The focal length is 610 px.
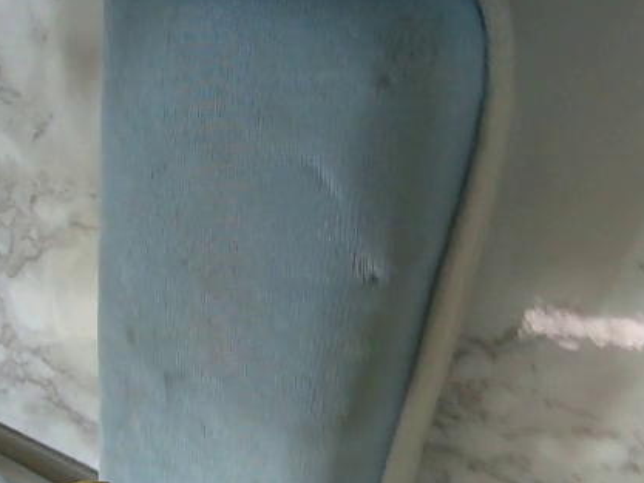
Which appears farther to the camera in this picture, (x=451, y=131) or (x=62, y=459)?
(x=62, y=459)

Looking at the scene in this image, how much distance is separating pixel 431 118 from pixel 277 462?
0.214 ft

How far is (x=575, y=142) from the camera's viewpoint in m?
0.098

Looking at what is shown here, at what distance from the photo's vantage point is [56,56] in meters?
0.180

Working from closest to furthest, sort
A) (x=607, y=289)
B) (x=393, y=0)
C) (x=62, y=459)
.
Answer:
(x=393, y=0) < (x=607, y=289) < (x=62, y=459)

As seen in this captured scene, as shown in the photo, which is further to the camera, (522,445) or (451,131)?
(522,445)

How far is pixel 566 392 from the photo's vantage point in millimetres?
110

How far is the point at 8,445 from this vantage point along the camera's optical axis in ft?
0.997

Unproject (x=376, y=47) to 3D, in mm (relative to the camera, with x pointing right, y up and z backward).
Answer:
(6, 23, -73)

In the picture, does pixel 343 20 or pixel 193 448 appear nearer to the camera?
pixel 343 20

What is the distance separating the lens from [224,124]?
8.9cm

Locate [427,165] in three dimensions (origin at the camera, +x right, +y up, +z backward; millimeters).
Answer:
(13, 9, -77)

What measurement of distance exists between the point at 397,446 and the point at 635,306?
1.85 inches

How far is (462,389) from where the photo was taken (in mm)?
125

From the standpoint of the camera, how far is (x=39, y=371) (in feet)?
0.825

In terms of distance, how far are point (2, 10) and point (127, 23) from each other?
0.390 ft

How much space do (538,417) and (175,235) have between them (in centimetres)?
7.7

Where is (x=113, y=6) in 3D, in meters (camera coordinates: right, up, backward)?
(-0.034, 0.038, -0.102)

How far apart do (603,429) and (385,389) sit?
0.150 feet

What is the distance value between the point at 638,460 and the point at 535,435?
19 millimetres

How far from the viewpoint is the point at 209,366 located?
108 mm

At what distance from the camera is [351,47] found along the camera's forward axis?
2.90 inches

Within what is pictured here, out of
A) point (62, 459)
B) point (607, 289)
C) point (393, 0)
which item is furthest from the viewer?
point (62, 459)
